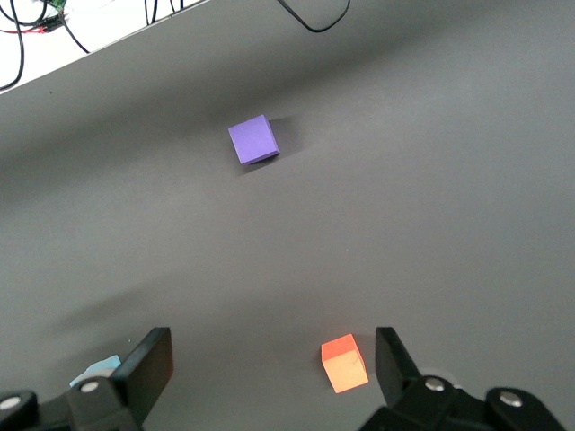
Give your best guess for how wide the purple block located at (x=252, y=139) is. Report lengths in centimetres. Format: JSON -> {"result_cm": 6.6}
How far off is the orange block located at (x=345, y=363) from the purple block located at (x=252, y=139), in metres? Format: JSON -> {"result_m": 0.402}
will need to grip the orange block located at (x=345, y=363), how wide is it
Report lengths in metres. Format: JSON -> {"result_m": 0.067}
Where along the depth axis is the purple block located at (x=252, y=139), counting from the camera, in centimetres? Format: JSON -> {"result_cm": 55.3}
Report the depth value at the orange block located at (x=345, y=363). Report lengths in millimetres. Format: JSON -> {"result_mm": 586}
